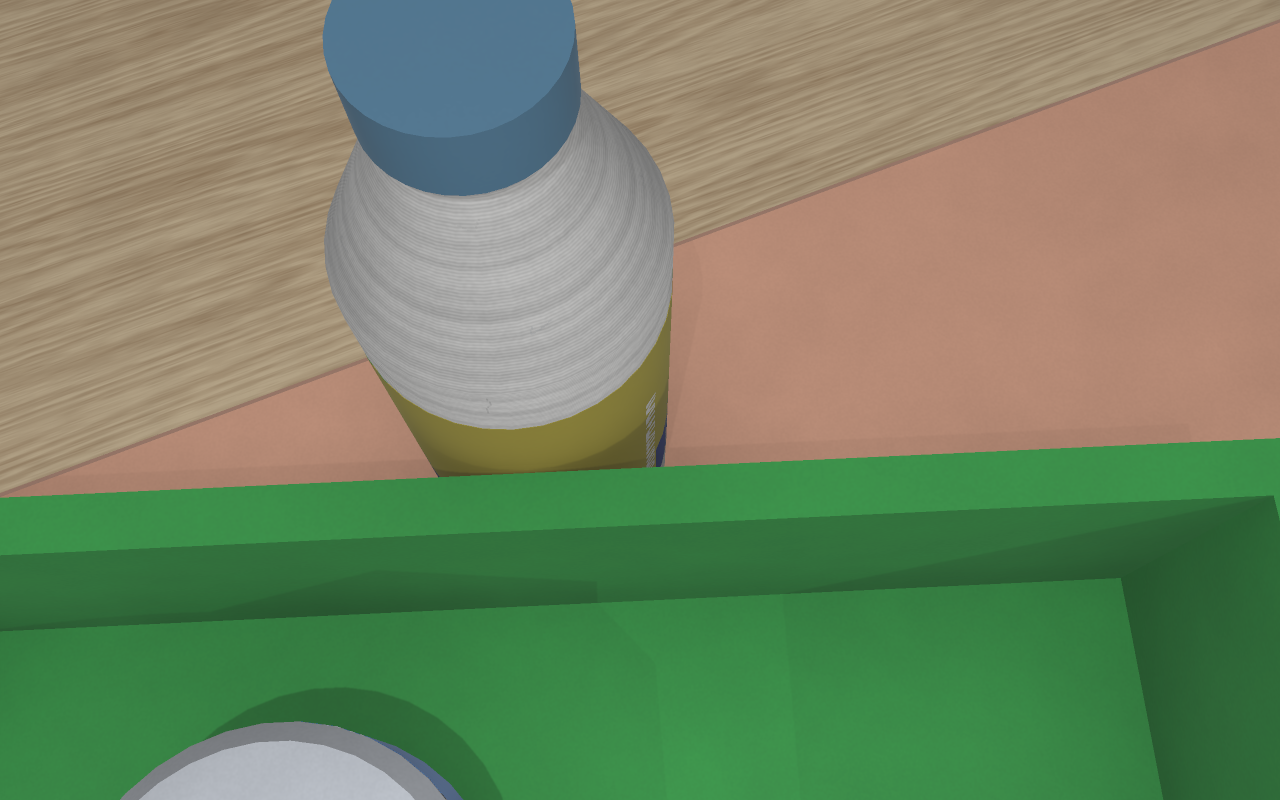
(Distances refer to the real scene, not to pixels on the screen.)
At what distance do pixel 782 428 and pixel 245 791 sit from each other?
5.80 inches

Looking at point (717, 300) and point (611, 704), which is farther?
point (717, 300)

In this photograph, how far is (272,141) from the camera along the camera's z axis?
1183 millimetres

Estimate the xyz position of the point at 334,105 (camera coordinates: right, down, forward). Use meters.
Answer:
(-0.314, -0.303, 1.198)

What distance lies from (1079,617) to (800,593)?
6.5 centimetres

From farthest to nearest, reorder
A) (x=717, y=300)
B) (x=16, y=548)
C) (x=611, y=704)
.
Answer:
(x=717, y=300)
(x=611, y=704)
(x=16, y=548)

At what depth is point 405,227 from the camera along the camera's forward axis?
0.512ft

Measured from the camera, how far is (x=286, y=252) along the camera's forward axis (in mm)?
1139

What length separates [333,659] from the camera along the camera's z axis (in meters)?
0.270

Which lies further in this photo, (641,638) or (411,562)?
(641,638)

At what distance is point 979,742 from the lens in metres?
0.263

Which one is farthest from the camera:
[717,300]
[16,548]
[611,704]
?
[717,300]

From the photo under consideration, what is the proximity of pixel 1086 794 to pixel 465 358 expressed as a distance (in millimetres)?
179

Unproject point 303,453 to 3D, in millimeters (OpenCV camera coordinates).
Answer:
(-84, 13, 291)

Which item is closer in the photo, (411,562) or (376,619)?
(411,562)

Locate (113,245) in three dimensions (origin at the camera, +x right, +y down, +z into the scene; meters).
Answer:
(-0.517, -0.152, 1.143)

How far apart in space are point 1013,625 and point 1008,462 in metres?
0.077

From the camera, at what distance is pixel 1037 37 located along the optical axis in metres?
1.220

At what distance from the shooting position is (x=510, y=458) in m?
0.205

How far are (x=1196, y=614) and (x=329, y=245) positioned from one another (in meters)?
0.185

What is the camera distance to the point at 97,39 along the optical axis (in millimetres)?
1229

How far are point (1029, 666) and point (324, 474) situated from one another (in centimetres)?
17.5

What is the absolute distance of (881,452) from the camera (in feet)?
0.951
